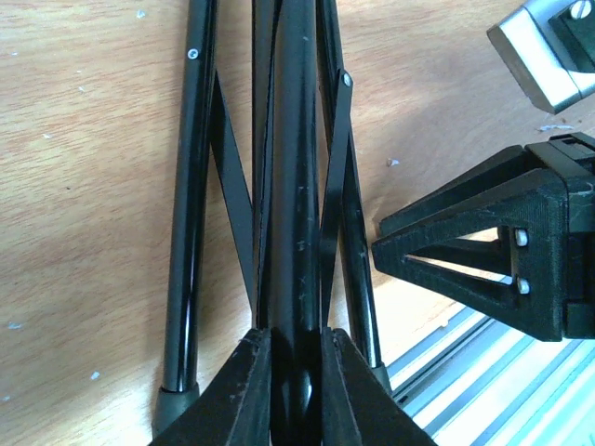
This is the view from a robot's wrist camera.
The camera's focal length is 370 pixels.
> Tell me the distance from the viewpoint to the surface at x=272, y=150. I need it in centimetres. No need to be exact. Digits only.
11
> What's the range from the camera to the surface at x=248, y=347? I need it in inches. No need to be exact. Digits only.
3
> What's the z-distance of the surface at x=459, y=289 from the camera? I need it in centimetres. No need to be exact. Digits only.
16
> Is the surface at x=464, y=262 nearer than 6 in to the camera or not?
No.
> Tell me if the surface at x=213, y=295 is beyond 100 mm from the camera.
Yes.
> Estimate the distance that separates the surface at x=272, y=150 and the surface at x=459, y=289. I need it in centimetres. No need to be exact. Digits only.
11
